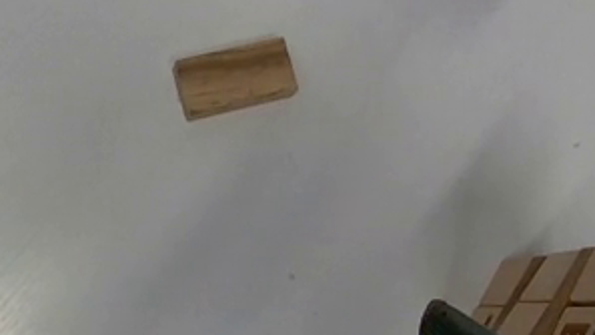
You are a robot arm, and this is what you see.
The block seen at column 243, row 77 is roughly 3.1 centimeters across.
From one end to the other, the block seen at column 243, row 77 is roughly 6.0 centimeters.
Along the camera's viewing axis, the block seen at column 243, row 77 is 40.4 centimeters out.
